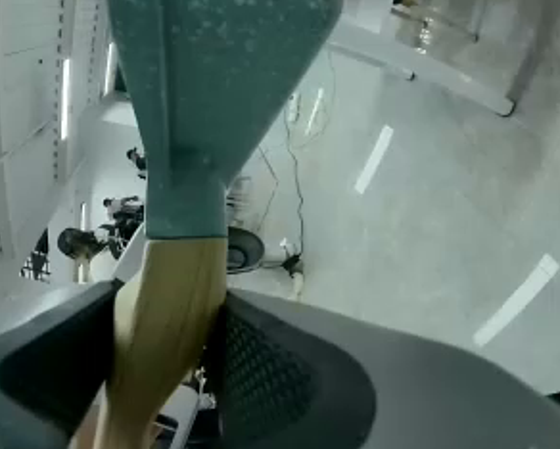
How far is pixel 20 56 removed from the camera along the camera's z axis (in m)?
2.006

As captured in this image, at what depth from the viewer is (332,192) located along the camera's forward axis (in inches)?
73.53

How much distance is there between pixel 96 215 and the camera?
588.2cm

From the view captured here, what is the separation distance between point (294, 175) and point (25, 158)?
11.891 ft

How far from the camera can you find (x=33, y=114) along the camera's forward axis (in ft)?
9.073

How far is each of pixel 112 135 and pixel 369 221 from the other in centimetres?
556.9

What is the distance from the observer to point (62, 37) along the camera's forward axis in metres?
2.886

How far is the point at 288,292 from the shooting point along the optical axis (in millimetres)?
1960

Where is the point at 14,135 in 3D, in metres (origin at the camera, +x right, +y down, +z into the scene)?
(-3.216, -0.974, 2.420)

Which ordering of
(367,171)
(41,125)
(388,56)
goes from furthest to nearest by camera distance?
(41,125) → (367,171) → (388,56)

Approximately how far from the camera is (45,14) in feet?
7.202

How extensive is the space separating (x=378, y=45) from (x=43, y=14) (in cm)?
412.5

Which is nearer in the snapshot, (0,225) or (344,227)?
(344,227)

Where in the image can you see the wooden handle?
[162, 323]

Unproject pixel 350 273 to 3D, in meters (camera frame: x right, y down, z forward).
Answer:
(0.369, 0.257, 1.639)

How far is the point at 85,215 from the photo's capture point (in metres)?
5.776

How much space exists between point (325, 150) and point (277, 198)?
73.6 centimetres

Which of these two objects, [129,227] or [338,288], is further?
[338,288]
